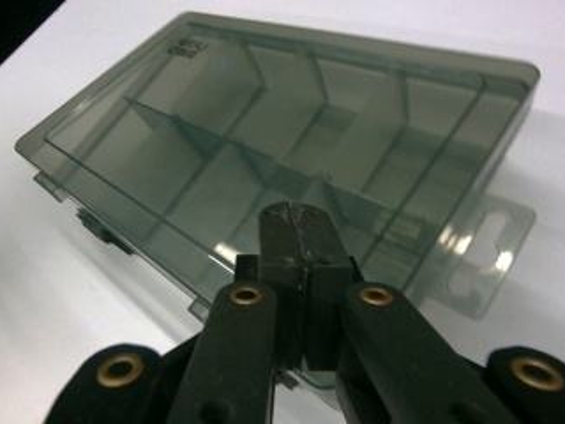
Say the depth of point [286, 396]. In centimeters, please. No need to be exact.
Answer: Looks like 16 centimeters.
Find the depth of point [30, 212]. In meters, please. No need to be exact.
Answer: Somewhere near 0.27 meters.
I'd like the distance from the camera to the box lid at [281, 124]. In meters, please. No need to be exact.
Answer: Roughly 0.20 meters.
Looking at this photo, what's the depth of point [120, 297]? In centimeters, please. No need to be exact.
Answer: The depth is 21 centimeters.
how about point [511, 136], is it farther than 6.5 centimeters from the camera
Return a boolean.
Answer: true
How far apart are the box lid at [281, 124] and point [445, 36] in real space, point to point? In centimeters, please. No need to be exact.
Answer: 11 centimeters or so.
